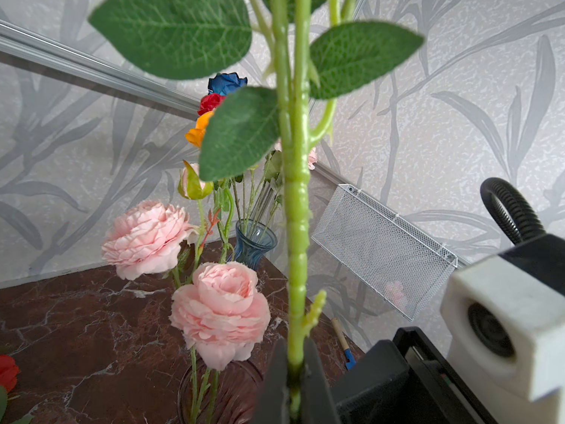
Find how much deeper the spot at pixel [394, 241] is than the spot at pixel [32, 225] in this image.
22.9 cm
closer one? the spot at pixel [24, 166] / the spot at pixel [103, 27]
the spot at pixel [103, 27]
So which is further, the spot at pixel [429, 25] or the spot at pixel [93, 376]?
the spot at pixel [429, 25]
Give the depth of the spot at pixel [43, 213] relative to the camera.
48.5 cm
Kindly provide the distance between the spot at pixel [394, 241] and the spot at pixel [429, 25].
56.3 cm
